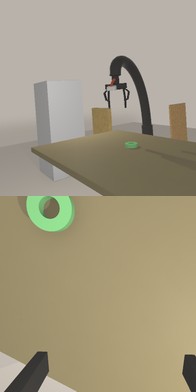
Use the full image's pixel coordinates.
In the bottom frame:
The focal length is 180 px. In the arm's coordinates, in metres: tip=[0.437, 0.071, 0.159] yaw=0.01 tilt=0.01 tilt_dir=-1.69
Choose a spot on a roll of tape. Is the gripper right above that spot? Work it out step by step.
Roll of tape: at (40, 215)
Spot straight below the gripper: (117, 290)
Offset right in the picture ≈ -0.123 m
Offset up in the picture ≈ 0.120 m
Picture right, in the arm's axes = (cos(yaw), sin(yaw)) = (cos(0.01), sin(0.01)) = (1.000, 0.010)
Picture up, in the arm's axes = (-sin(yaw), cos(yaw)) = (-0.010, 1.000)
Move = offset right · picture right + offset up · picture up = -0.123 · (1.000, 0.010) + 0.120 · (-0.010, 1.000) = (-0.124, 0.119) m
Goal = tip + move = (0.437, 0.071) + (-0.124, 0.119) = (0.313, 0.190) m
Distance to move = √((-0.124)² + 0.119²) = 0.172 m
Lined up (within 0.02 m)? 0.172 ≥ 0.02, so no
